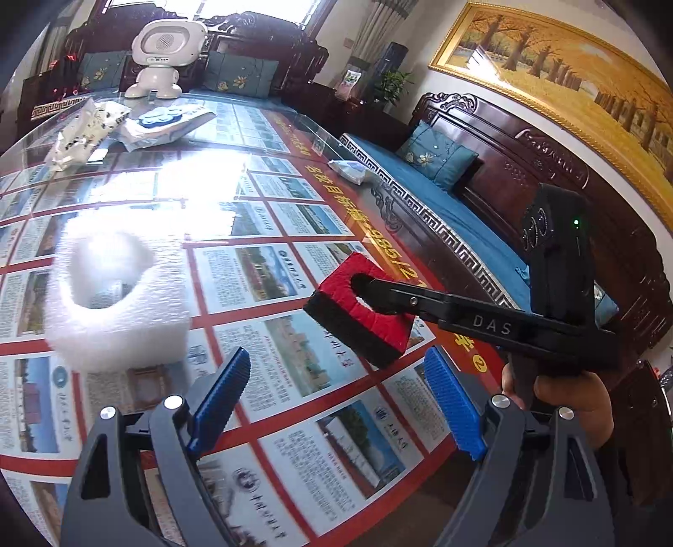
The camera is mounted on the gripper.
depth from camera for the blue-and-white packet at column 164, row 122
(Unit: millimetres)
296 mm.

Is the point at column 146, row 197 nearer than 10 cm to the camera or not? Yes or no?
No.

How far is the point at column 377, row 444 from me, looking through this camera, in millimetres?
153 mm.

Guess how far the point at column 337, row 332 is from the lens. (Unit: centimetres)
15.9 cm.

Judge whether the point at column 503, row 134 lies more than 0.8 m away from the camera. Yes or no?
Yes.

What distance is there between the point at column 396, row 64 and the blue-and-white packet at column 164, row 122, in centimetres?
207.2 cm.

